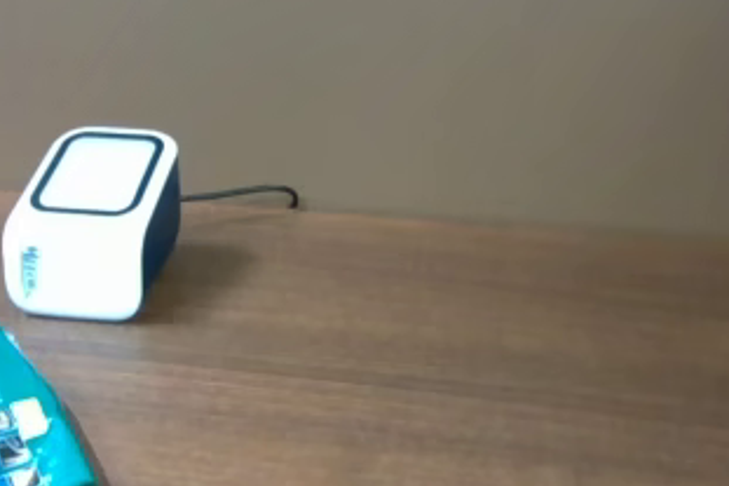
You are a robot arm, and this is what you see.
Tell me how wide the scanner is. Round it. Write numbers in words.
ten centimetres
